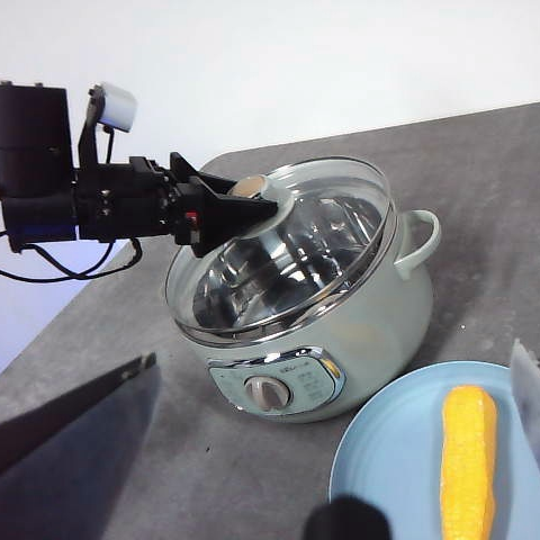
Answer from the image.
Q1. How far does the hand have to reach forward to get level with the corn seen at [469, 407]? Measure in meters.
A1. about 0.213 meters

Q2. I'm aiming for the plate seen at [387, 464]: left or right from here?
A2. right

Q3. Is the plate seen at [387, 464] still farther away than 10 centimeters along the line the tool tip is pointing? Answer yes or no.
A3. yes

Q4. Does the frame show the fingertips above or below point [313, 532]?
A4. above

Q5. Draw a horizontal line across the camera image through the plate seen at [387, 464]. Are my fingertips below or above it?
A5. above

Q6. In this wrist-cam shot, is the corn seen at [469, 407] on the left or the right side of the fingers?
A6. right

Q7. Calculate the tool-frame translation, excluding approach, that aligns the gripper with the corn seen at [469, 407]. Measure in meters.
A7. 0.101 meters to the right, 0.171 meters down

